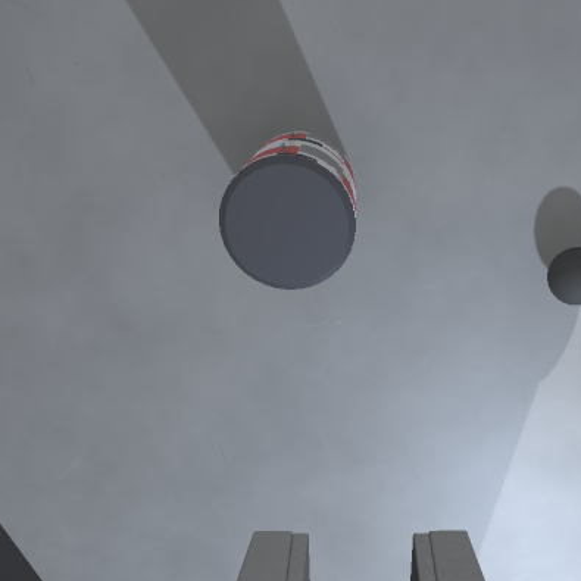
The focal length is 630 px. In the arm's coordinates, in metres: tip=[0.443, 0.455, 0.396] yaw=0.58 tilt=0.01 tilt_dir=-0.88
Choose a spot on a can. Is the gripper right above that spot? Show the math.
Can: at (290, 212)
Spot straight below the gripper: (356, 156)
Gap right in the image: about -0.035 m
Gap up in the image: about -0.013 m
Image right, in the arm's axes = (cos(yaw), sin(yaw)) = (cos(0.58), sin(0.58)) = (0.836, 0.548)
Image up, in the arm's axes = (-sin(yaw), cos(yaw)) = (-0.548, 0.836)
Move = gap right * image right + gap up * image up = -0.035 * (0.836, 0.548) + (-0.013) * (-0.548, 0.836) = (-0.022, -0.030) m
New position = tip + move = (0.443, 0.455) + (-0.022, -0.030) = (0.421, 0.425) m
Distance to move = sqrt((-0.022)^2 + (-0.030)^2) = 0.037 m
Lined up (within 0.02 m)? 0.037 >= 0.02, so no
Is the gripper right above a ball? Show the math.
Ball: at (577, 275)
Spot straight below the gripper: (356, 156)
Gap right in the image: about 0.151 m
Gap up in the image: about -0.071 m
Image right, in the arm's axes = (cos(yaw), sin(yaw)) = (cos(0.58), sin(0.58)) = (0.836, 0.548)
Image up, in the arm's axes = (-sin(yaw), cos(yaw)) = (-0.548, 0.836)
Move = gap right * image right + gap up * image up = 0.151 * (0.836, 0.548) + (-0.071) * (-0.548, 0.836) = (0.165, 0.023) m
New position = tip + move = (0.443, 0.455) + (0.165, 0.023) = (0.608, 0.478) m
Distance to move = sqrt(0.165^2 + 0.023^2) = 0.167 m
Lined up (within 0.02 m)? 0.167 >= 0.02, so no
